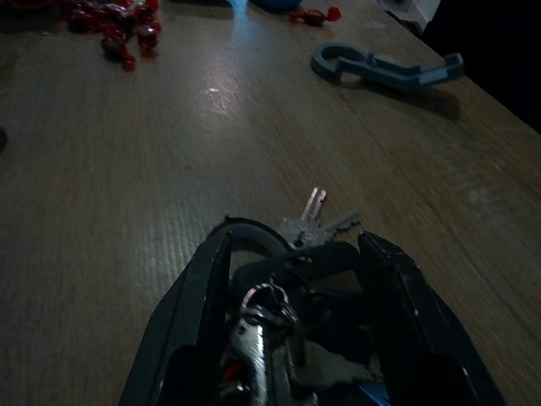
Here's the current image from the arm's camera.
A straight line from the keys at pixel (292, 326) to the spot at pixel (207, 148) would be 14.9 cm long.
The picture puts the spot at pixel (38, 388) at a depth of 12.6 cm.
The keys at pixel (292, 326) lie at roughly 11.4 cm from the camera.
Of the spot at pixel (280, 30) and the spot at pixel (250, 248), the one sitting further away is the spot at pixel (280, 30).
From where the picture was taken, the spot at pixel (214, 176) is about 21.3 cm away.
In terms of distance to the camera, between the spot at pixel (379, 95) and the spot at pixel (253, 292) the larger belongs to the spot at pixel (379, 95).
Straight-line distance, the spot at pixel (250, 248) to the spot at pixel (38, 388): 10.5 cm.
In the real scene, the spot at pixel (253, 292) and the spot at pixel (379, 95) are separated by 25.1 cm, point to point.
